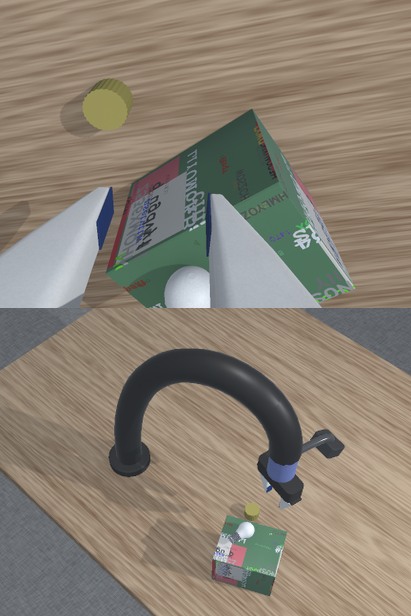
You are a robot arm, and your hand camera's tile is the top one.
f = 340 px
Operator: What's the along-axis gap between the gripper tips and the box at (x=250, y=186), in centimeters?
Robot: 4.1 centimeters
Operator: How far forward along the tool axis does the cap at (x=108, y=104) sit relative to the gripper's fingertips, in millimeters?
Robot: 105 millimeters
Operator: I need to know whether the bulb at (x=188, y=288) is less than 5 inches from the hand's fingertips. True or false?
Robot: true
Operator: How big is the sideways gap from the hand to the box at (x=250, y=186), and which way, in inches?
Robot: right 1.7 inches
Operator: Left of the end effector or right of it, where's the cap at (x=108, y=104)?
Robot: left
